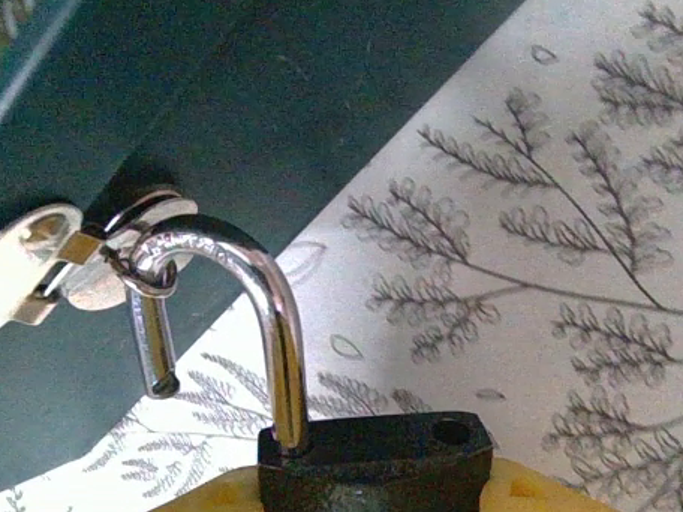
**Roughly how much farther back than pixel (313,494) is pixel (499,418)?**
around 1.1 inches

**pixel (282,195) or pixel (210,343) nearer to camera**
pixel (282,195)

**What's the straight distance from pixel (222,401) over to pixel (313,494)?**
around 2.3 inches

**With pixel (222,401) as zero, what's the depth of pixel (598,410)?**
around -1.2 inches

